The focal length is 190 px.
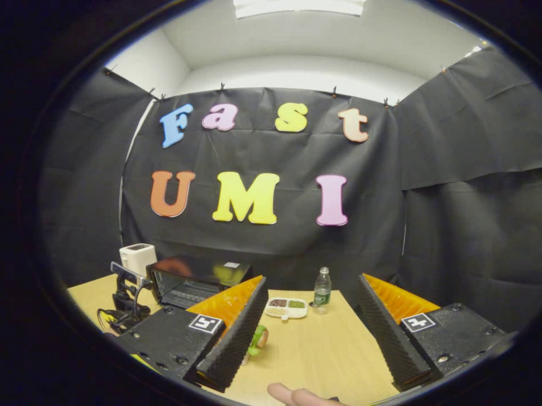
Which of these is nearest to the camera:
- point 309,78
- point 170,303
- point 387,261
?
point 170,303

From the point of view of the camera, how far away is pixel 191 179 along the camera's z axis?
990 mm

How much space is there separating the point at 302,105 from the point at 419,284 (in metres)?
1.349

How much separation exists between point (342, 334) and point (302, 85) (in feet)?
5.050

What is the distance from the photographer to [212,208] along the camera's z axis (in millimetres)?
970

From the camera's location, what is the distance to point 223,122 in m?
1.023

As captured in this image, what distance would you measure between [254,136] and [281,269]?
0.857 meters

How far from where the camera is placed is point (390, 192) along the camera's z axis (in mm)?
851

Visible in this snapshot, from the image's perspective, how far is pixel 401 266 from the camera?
2.495 ft

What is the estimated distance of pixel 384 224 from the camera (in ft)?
2.759

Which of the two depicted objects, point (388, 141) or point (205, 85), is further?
point (205, 85)

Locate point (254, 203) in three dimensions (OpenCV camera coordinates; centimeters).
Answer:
(-8.7, 0.2, 96.6)

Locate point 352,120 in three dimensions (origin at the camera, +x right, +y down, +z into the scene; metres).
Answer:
(0.472, -0.584, 0.930)

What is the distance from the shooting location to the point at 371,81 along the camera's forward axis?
958mm

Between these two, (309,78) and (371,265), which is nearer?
(371,265)

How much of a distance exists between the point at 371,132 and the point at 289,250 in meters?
0.926

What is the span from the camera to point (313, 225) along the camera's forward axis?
91.2cm

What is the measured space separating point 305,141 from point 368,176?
16.71 inches

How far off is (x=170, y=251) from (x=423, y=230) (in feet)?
4.434

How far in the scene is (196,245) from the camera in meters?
0.932

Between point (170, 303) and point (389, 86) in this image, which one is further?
point (389, 86)

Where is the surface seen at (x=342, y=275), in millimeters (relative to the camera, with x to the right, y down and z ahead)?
(375, 451, 856)

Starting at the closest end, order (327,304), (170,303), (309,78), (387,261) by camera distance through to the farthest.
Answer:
1. (170,303)
2. (327,304)
3. (387,261)
4. (309,78)
